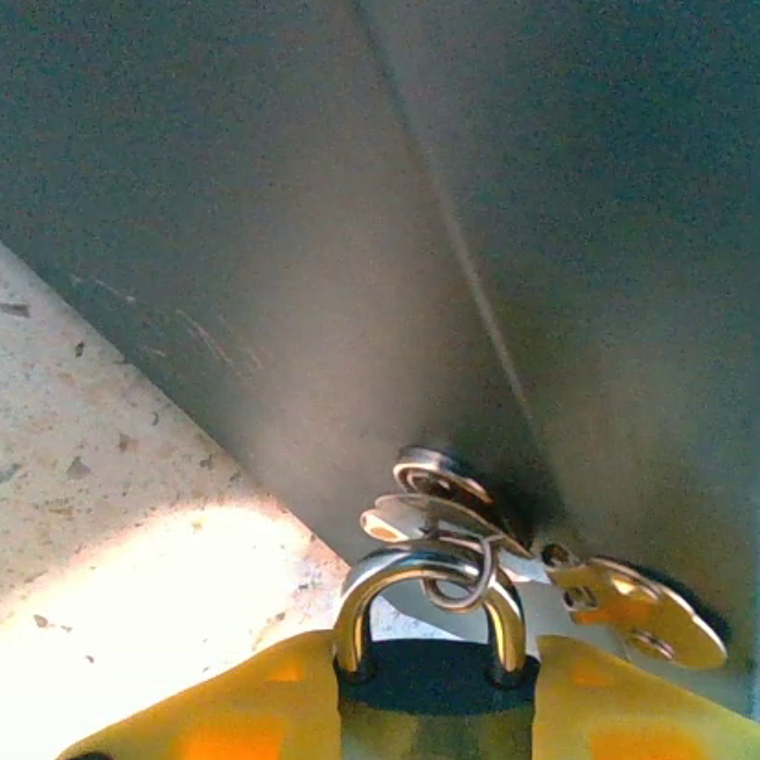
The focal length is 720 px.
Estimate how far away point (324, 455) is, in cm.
9.1
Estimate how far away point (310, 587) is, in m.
0.141
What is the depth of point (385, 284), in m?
0.055
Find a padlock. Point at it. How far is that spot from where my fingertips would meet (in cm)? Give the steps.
Where the fingertips would meet: pixel (438, 678), depth ≈ 9.3 cm
Padlock: pixel (435, 711), depth ≈ 7.2 cm
Forward = object depth − fingertip depth = 7.2 − 9.3 = -2.1 cm
Right of the fingertips ≈ -0.1 cm
Down from the fingertips ≈ -0.4 cm
Straight-line distance = √(forward² + right² + down²) = √((-2.1)² + (-0.1)² + (-0.4)²) = 2.1 cm
